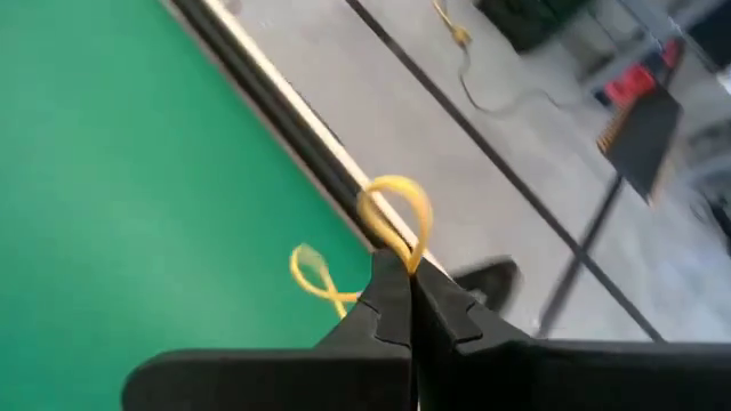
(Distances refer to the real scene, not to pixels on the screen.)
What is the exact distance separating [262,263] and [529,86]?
2.297 meters

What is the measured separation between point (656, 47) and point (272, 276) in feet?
9.040

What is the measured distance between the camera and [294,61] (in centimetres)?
152.3

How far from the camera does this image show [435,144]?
164.7cm

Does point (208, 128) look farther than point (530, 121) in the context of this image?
No

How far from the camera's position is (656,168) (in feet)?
7.778

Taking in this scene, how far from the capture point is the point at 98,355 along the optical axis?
0.727 feet

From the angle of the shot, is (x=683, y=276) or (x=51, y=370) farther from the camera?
(x=683, y=276)

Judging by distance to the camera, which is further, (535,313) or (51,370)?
(535,313)

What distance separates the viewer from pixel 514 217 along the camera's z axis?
1648 millimetres

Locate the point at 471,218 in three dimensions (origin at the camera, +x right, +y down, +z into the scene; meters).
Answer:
(0.417, 0.047, 1.538)

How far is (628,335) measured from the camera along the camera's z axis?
63.67 inches

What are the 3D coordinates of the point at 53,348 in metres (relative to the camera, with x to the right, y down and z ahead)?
(-0.186, 0.083, 0.214)

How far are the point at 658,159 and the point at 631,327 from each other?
4.538 ft

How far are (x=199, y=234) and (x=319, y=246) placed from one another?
93 millimetres

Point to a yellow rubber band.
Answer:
(393, 217)

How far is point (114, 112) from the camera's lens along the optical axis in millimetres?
286

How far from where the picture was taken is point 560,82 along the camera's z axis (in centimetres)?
236.0
